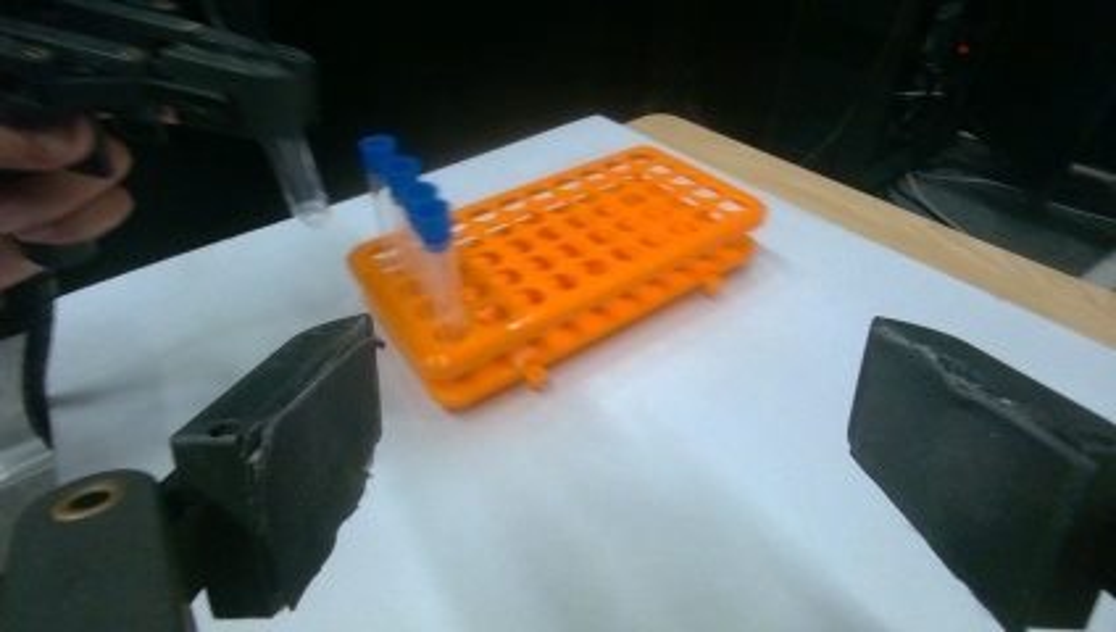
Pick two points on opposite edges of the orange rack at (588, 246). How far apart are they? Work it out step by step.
Actual size ≈ 24.4 cm
Edge pixels: (389, 337), (761, 203)
Size in pixels = √((761 - 389)² + (337 - 203)²) = 395 px
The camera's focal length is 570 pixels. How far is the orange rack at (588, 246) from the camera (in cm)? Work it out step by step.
Depth = focal length · actual size / size in pixels = 570 · 24.4 / 395 = 35.2 cm
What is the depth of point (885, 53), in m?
1.265
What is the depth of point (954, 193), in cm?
169.3
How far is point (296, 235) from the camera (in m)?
0.449
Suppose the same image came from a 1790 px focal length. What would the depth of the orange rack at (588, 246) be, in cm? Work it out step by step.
Depth = focal length · actual size / size in pixels = 1790 · 24.4 / 395 = 110.6 cm
